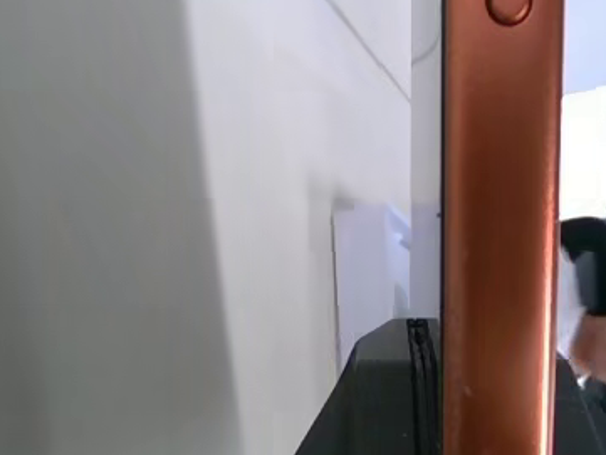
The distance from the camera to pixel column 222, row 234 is 19 cm.
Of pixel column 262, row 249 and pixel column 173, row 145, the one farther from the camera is pixel column 262, row 249.
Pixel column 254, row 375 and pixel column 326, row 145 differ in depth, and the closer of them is pixel column 254, row 375.
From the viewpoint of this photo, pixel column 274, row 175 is 22 cm away.
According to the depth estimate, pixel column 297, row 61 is 25 cm from the camera.
